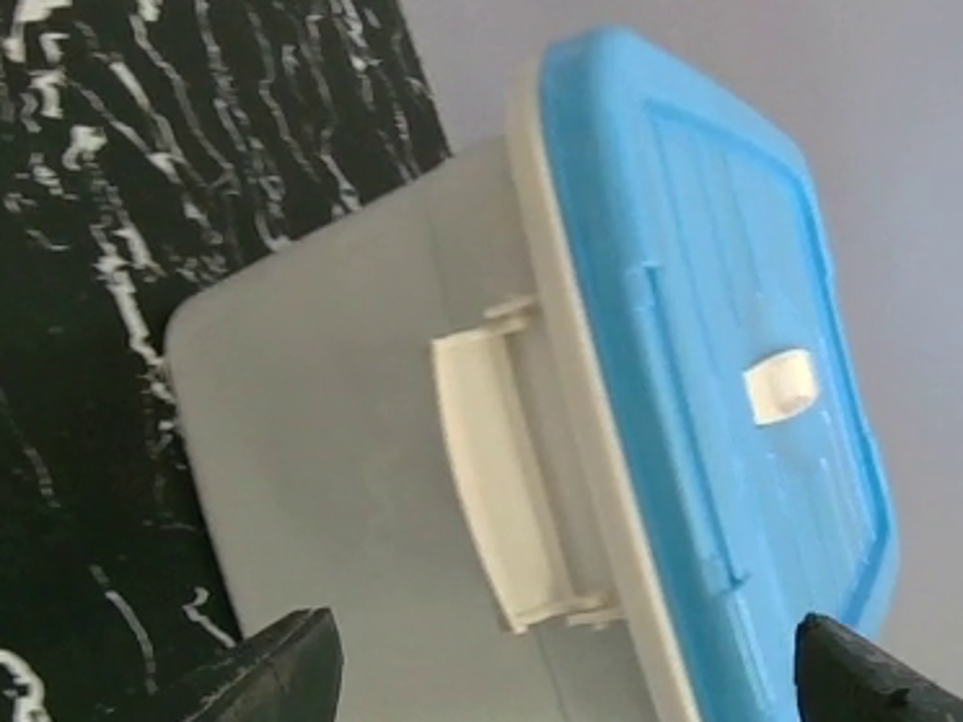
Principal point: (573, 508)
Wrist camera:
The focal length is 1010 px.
<question>Measured from the gripper fingertips, where does the blue lid sit? Use centimetres and the camera axes x right, y down, z forward, and give x, y, z.</question>
<answer>(7.9, -11.8, 27.3)</answer>
<question>Where does the white latch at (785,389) lie, in centimetres, relative to the point between the gripper's closed fingertips? Use camera axes x right, y down, z forward.</question>
<answer>(8.9, -6.8, 26.4)</answer>
